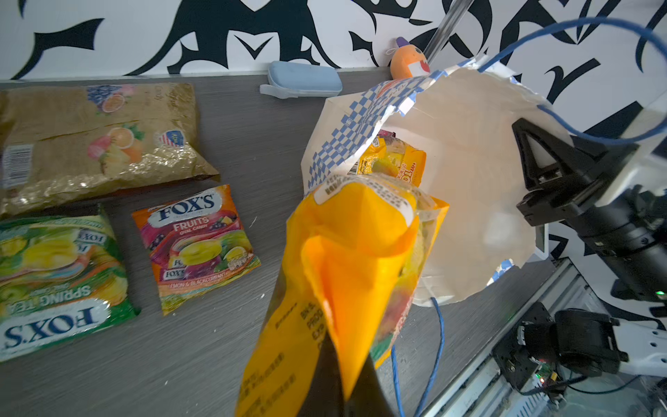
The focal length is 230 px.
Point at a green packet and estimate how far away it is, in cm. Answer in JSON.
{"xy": [63, 277], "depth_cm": 27.0}
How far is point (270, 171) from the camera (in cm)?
46.4
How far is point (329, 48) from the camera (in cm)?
63.6
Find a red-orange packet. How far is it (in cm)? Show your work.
Position in the image: (193, 235)
Endpoints: (183, 199), (212, 288)
Apparent size = √((212 − 183)² + (288 − 199)²) = 94 px
Actual size ≈ 13.6 cm
Distance from the camera = focal length × actual size / apparent size = 230 × 13.6 / 94 = 33.3 cm
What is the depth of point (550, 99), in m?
0.592
